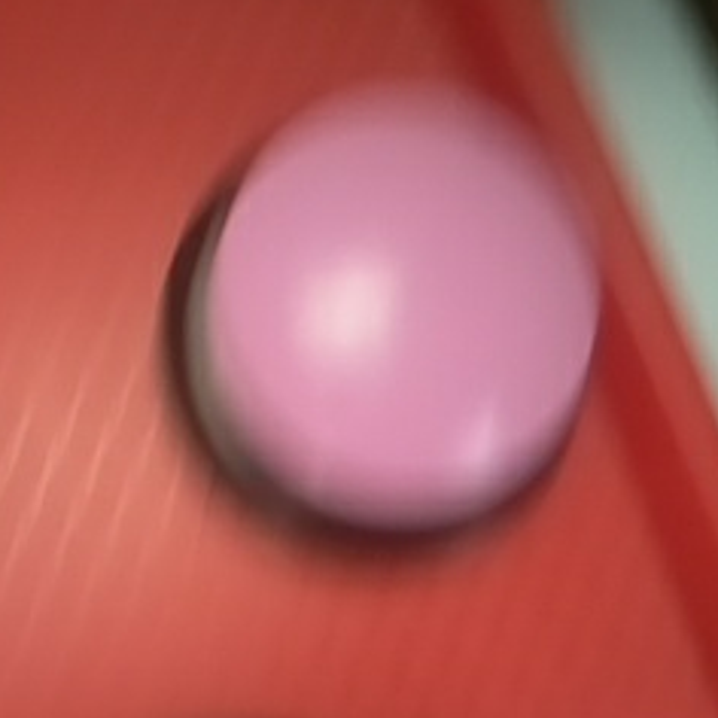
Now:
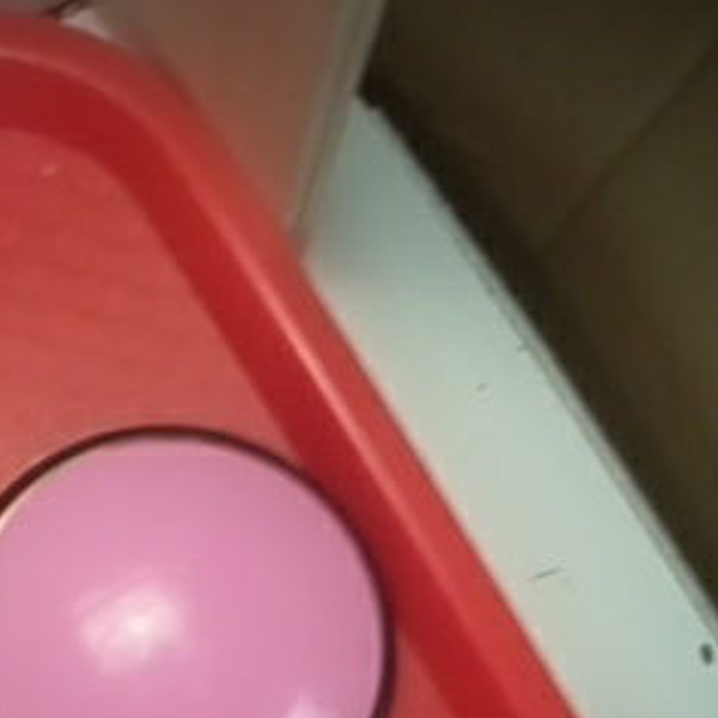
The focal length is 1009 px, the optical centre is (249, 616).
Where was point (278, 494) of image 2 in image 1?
[517, 191]
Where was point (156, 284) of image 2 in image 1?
[401, 23]
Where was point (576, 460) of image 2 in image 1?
out of view
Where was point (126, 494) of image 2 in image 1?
[377, 163]
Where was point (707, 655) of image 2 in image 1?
out of view
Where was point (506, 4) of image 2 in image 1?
out of view
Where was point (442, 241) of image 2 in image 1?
[670, 38]
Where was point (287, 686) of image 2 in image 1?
[501, 366]
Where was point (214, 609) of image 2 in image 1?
[444, 282]
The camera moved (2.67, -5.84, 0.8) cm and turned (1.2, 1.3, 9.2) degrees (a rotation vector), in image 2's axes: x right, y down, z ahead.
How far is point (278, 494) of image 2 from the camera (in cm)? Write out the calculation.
Same point in image 1: (517, 191)
Lens distortion: too large to triangulate
Estimated depth ≈ 17.3 cm
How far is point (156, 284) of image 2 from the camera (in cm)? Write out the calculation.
Same point in image 1: (401, 23)
Lens distortion: too large to triangulate
Estimated depth ≈ 20.7 cm
